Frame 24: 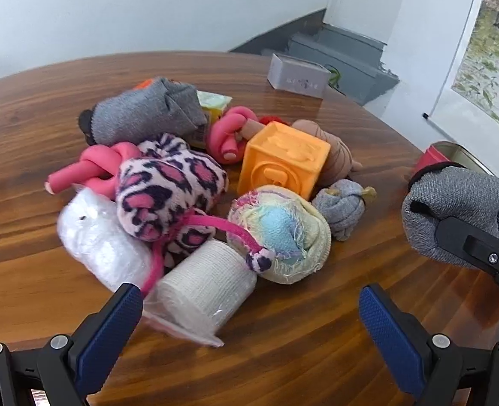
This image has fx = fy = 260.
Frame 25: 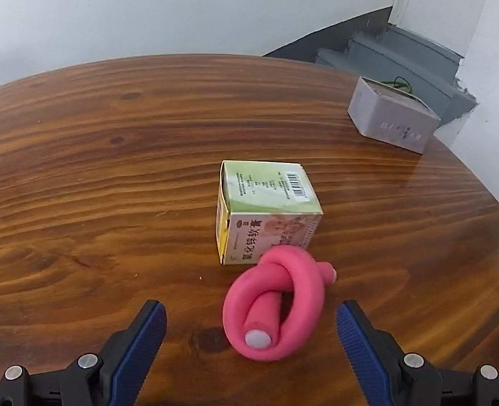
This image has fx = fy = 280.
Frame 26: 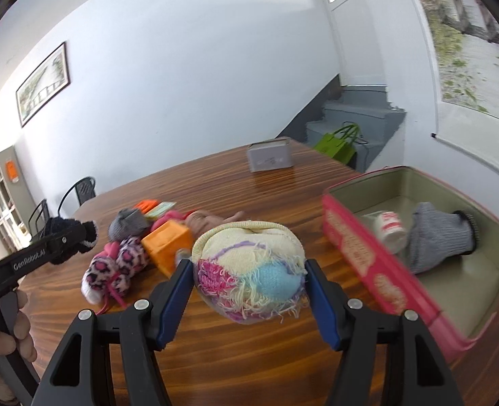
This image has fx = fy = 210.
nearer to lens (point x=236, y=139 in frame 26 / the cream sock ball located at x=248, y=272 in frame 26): The cream sock ball located at x=248, y=272 in frame 26.
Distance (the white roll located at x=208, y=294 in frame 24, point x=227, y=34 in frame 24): 1968 mm.
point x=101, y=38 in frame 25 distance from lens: 1266 mm.
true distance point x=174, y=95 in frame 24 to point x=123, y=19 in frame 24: 1723 mm.
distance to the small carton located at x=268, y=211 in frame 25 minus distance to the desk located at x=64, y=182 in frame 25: -56 mm.
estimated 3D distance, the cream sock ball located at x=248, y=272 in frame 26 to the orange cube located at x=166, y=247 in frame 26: 173 mm.
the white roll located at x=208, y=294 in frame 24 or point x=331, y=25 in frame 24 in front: The white roll located at x=208, y=294 in frame 24.
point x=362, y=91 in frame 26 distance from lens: 1428 mm.
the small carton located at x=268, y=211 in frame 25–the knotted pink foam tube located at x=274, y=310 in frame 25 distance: 48 mm.
